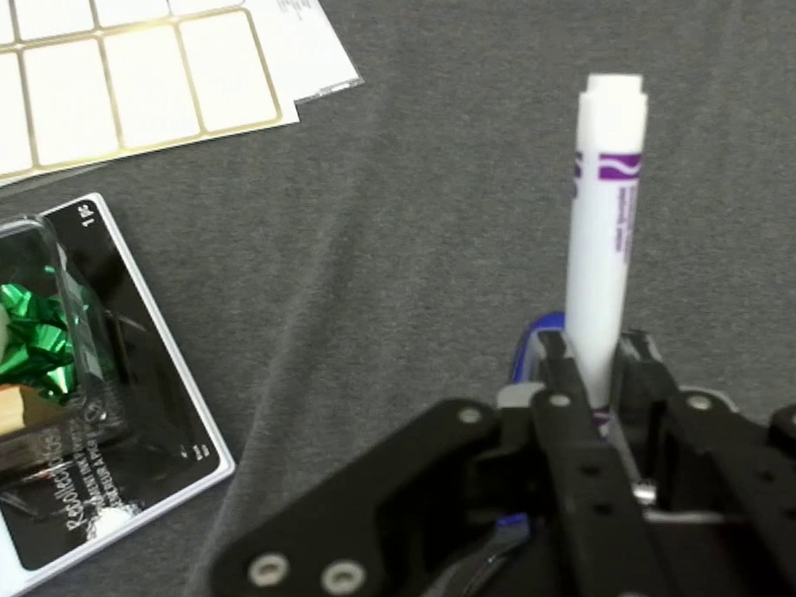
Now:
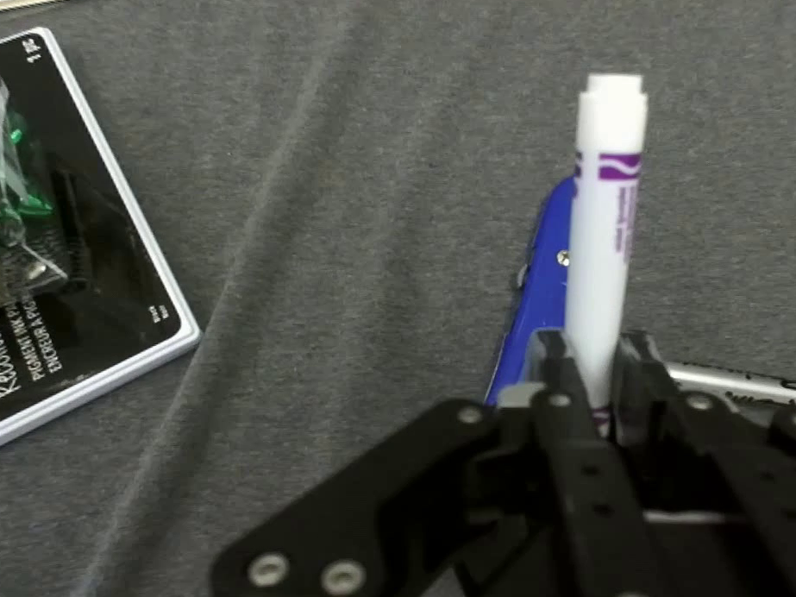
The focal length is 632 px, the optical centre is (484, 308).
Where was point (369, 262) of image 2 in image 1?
[374, 395]
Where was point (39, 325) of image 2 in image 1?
[101, 465]
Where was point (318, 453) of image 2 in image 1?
hidden
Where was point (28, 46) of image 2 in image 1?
[83, 211]
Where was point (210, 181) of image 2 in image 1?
[239, 325]
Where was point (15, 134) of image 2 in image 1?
[85, 308]
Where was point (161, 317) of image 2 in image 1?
[203, 455]
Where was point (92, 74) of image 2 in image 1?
[135, 228]
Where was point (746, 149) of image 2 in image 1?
[691, 285]
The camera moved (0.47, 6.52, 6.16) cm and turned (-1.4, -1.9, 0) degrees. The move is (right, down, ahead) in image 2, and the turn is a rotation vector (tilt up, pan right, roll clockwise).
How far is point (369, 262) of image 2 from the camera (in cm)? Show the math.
Same point in image 1: (374, 395)
Lens distortion: small
Corrected for the turn = (374, 395) rotated by (1.4, 1.9, 0) degrees = (396, 379)
Disparity in y = 379 - 262 = 117 px
Pixels from centre = 379 - 308 = 71 px
Depth = (focal length * move down - pixels from centre * move ahead) / disparity = (632 * 6.52 - 71 * 6.16) / 117 = (4120.64 - 437.36) / 117 = 3683.28 / 117 = 31.5 cm
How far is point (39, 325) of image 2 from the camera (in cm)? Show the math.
Same point in image 1: (101, 465)
Lens distortion: small
Corrected for the turn = (101, 465) rotated by (1.4, 1.9, 0) degrees = (131, 446)
Disparity in y = 446 - 325 = 121 px
Pixels from centre = 446 - 308 = 138 px
Depth = (focal length * move down - pixels from centre * move ahead) / disparity = (632 * 6.52 - 138 * 6.16) / 121 = (4120.64 - 850.08) / 121 = 3270.56 / 121 = 27.0 cm
